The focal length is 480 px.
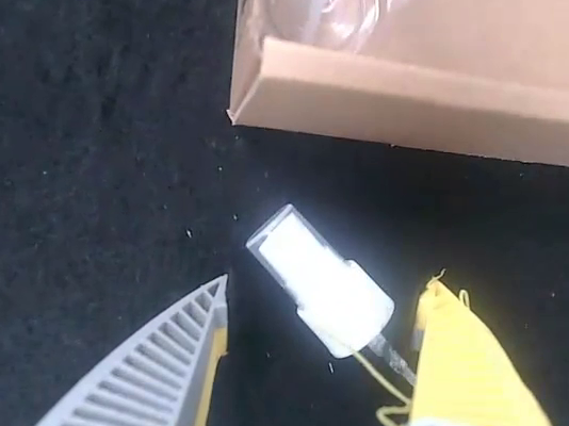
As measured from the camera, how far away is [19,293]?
5.25 inches

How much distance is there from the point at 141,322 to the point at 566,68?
16.7 cm

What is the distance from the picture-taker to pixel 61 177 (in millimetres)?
138

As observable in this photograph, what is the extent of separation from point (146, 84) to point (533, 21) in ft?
0.442

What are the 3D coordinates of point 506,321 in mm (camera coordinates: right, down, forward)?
(74, 36, 161)

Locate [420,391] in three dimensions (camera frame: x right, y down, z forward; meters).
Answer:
(0.025, 0.033, 0.090)

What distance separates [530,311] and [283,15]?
0.413 ft

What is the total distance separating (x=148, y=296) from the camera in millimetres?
140

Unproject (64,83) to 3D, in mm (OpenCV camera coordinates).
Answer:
(-63, -37, 141)

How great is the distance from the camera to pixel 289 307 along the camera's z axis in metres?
0.147

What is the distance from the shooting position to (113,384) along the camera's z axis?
91 millimetres

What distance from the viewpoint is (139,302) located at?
13.9 centimetres

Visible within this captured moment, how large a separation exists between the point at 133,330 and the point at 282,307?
4.4 centimetres

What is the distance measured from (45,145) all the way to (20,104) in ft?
0.044

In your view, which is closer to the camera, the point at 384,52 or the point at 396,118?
the point at 396,118

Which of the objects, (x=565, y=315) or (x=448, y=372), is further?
(x=565, y=315)

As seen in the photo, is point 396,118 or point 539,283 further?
point 539,283

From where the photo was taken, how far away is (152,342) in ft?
0.340

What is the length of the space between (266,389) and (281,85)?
90 mm

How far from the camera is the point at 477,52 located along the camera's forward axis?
16.8 centimetres

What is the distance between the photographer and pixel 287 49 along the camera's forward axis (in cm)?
8.9
